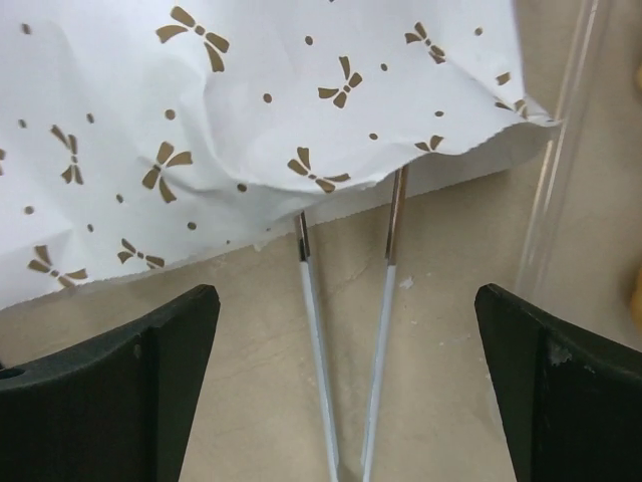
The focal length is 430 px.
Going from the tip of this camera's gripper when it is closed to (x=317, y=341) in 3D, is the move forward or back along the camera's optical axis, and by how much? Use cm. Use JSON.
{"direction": "forward", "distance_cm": 9.8}

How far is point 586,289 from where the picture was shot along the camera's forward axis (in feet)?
0.73

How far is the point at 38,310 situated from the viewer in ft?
0.88

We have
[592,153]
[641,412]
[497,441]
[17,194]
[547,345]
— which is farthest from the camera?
[497,441]

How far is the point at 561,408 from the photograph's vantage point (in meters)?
0.09

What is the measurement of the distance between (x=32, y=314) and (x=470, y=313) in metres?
0.26

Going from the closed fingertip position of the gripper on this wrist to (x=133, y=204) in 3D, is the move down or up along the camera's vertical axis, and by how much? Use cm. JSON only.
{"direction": "up", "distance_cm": 2.9}

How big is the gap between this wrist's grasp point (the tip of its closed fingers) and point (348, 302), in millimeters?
95

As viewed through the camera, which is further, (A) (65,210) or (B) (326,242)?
(B) (326,242)

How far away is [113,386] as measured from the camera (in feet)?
0.29

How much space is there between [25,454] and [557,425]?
98 millimetres

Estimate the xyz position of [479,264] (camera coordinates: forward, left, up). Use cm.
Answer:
(23.0, -8.7, -1.3)

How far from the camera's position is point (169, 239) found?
0.460ft

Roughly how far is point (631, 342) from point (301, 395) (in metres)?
0.19

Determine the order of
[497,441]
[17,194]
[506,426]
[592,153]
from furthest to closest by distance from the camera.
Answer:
[497,441]
[592,153]
[17,194]
[506,426]

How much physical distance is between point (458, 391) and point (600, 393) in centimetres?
17.8

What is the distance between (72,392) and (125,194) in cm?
7.7

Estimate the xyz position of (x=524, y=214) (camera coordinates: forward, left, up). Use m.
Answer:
(0.225, -0.109, 0.014)

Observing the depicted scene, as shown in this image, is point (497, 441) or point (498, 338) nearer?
point (498, 338)

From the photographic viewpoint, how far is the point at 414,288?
0.776ft

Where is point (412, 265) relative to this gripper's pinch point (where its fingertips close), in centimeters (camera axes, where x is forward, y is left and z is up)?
(8.6, -4.2, 0.4)

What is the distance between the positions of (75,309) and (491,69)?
25.6 cm

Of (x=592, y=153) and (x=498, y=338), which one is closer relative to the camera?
(x=498, y=338)

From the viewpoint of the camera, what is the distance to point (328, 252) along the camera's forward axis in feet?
0.79

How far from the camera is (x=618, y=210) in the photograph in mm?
218

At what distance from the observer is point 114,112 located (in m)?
0.13

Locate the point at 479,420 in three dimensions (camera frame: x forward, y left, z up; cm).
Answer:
(23.8, -9.1, -10.2)
